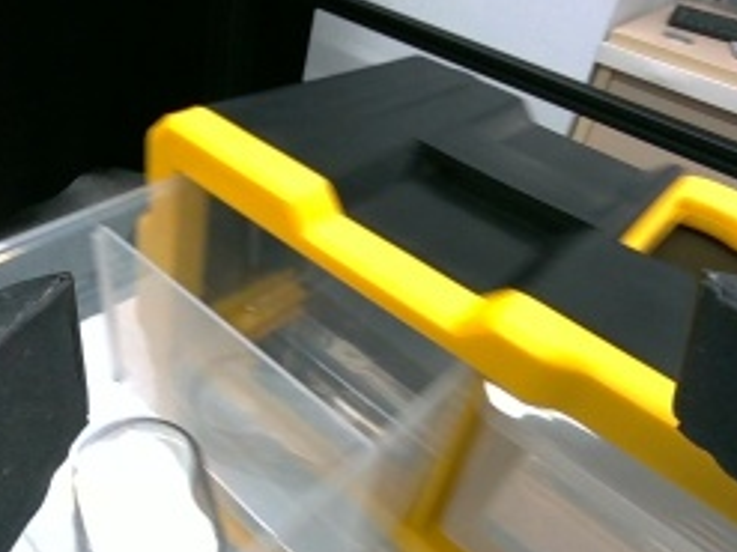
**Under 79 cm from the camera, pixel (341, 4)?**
No.

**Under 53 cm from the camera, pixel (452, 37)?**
No.

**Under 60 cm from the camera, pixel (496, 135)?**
Yes.

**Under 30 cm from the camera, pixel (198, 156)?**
Yes.

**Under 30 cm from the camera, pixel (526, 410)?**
Yes.

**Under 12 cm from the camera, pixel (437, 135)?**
No.

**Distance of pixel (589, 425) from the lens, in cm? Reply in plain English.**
I'd say 15.5 cm.

